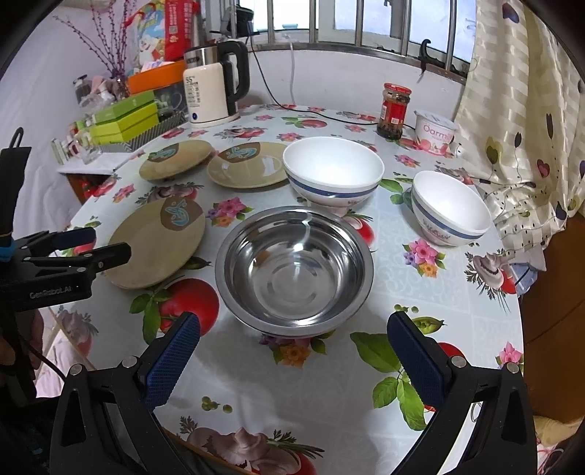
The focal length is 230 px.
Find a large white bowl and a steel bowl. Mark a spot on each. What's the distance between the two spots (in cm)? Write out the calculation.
Large white bowl: pixel (333, 172), depth ~ 26.5 cm
Steel bowl: pixel (294, 270), depth ~ 21.8 cm
Gap across the image ~ 12.6 cm
Depth gap = 26.5 - 21.8 = 4.7 cm
Total distance = sqrt(gap across the image**2 + depth gap**2) = sqrt(12.6**2 + 4.7**2) = 13.4 cm
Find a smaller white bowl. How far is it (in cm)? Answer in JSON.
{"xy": [450, 208], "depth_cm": 24.6}
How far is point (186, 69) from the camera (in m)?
0.399
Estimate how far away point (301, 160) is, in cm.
25.1
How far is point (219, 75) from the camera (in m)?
0.418
